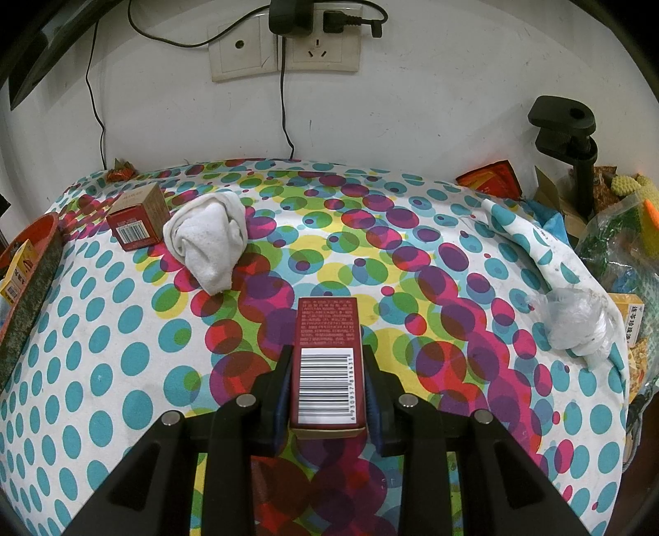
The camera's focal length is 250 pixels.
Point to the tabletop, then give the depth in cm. (124, 371), 11.5 cm
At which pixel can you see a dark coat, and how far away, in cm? This photo doesn't show any dark coat.
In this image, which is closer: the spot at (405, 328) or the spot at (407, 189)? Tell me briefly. Looks like the spot at (405, 328).
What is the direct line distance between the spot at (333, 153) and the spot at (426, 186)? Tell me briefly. ~11.6 cm
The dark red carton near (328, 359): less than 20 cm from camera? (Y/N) Y
